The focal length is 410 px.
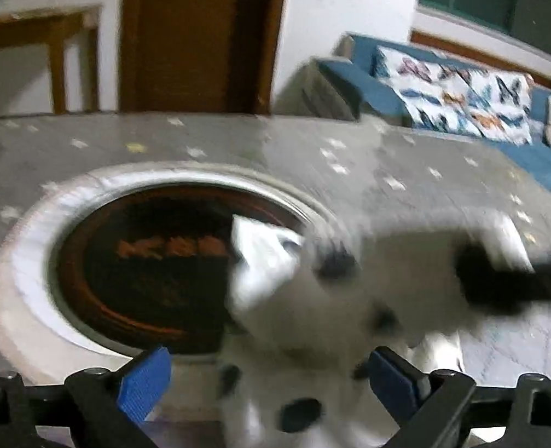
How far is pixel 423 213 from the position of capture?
43.6 cm

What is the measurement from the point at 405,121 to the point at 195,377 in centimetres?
147.4

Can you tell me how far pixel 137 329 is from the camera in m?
0.248

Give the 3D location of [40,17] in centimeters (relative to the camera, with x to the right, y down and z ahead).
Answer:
(-82.0, -74.6, 113.0)

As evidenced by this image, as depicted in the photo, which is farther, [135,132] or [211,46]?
[211,46]

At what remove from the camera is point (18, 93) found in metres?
1.909

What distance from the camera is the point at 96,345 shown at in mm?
229

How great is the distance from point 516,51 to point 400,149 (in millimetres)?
2971

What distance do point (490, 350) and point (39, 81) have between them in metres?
2.385

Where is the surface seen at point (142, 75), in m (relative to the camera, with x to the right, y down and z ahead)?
(-0.777, -0.884, 2.211)

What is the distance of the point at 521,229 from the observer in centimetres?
44.7

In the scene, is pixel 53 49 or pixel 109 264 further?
pixel 53 49

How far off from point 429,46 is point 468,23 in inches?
19.44

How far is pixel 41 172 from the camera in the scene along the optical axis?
40.0 centimetres

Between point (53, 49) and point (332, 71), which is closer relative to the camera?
point (53, 49)

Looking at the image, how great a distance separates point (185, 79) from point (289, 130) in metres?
1.929

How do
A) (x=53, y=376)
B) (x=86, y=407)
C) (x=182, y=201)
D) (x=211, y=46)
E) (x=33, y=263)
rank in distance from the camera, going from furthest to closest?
(x=211, y=46) > (x=182, y=201) > (x=33, y=263) > (x=53, y=376) > (x=86, y=407)

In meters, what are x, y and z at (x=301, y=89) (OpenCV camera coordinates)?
(0.148, -0.757, 2.207)

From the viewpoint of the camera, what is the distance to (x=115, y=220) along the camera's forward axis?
34.7cm

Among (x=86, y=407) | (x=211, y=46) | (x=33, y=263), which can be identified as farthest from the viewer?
(x=211, y=46)

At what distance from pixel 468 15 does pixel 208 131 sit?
3.108 m

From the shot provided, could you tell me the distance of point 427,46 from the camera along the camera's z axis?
2480mm

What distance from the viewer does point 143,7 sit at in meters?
1.997
